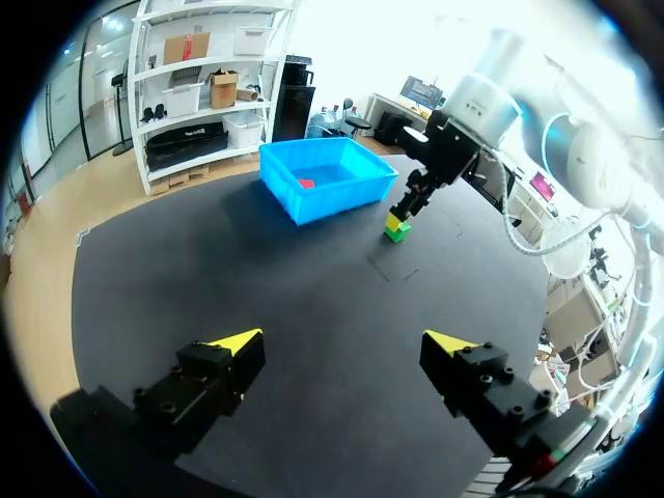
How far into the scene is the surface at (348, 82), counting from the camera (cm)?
~189.8 cm
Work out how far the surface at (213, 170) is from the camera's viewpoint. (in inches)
~58.1 in
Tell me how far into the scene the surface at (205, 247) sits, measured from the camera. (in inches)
~10.7 in
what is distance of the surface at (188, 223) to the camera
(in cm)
~28.7 cm
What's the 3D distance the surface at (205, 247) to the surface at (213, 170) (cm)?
~162.6 cm
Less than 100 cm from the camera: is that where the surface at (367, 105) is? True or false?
false
